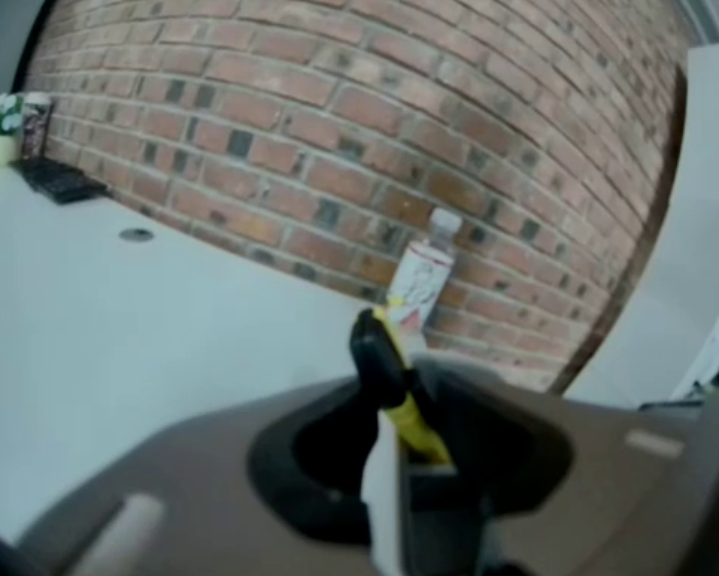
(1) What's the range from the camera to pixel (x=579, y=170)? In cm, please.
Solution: approximately 27.7 centimeters
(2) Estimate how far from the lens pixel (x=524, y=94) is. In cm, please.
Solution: approximately 23.4 centimeters
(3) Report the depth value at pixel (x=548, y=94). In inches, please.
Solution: approximately 8.8 inches
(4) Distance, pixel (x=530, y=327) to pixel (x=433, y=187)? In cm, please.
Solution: approximately 40.3 centimeters
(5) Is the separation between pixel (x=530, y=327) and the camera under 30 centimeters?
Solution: no
